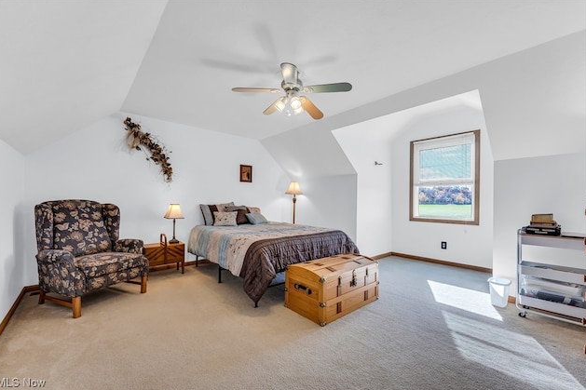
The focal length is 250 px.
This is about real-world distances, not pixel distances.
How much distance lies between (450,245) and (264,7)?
184 inches

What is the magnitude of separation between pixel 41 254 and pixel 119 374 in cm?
166

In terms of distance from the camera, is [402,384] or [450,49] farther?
[450,49]

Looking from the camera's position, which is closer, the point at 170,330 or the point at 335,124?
the point at 170,330

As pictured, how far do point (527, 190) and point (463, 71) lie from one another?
5.25 ft

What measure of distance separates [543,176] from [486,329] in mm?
1844

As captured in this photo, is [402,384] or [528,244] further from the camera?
[528,244]

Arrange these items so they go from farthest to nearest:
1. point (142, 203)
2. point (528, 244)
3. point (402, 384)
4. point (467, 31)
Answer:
1. point (142, 203)
2. point (528, 244)
3. point (467, 31)
4. point (402, 384)

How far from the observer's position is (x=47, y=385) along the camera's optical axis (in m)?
1.55

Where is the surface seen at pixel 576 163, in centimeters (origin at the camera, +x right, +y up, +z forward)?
(298, 33, 267)

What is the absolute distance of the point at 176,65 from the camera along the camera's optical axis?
251 centimetres

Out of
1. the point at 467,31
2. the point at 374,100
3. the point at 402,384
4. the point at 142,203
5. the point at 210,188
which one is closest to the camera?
the point at 402,384

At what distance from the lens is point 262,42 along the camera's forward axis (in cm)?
210

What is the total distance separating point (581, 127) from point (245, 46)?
11.0 feet

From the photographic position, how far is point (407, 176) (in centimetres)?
516

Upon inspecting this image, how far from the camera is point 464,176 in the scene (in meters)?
4.44

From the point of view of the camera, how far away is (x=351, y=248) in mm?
3630

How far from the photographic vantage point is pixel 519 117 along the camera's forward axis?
2.69 metres

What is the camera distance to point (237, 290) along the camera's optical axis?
3219mm

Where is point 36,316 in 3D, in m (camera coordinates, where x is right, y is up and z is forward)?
(-2.49, -1.18, 2.43)

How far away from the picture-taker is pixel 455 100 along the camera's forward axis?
397 centimetres

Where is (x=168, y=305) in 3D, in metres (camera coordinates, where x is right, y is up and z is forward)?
(-1.37, -1.21, 2.75)

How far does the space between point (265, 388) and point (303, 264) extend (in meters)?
1.29
